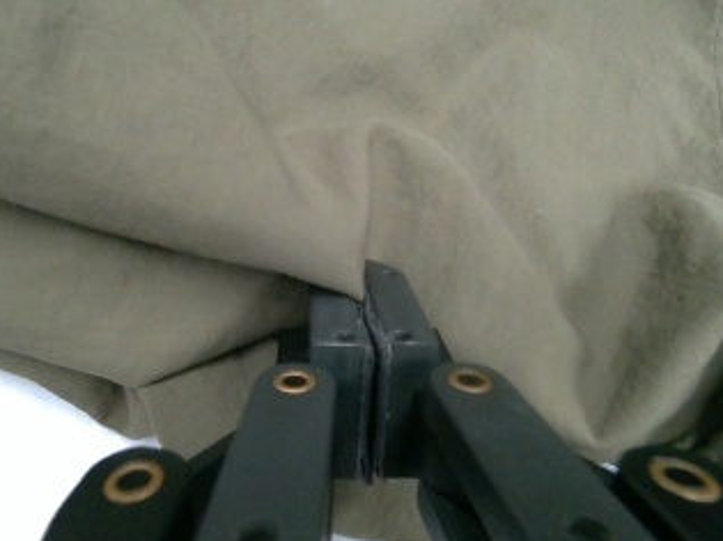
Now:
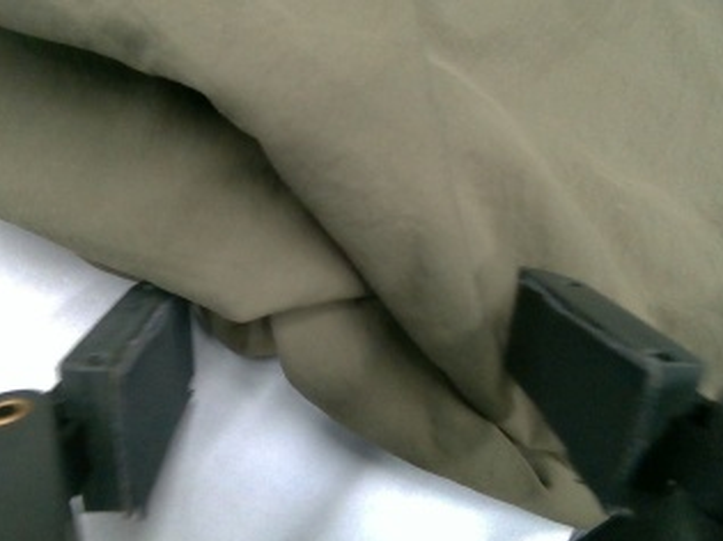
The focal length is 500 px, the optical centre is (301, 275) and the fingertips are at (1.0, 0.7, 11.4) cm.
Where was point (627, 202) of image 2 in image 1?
[547, 206]
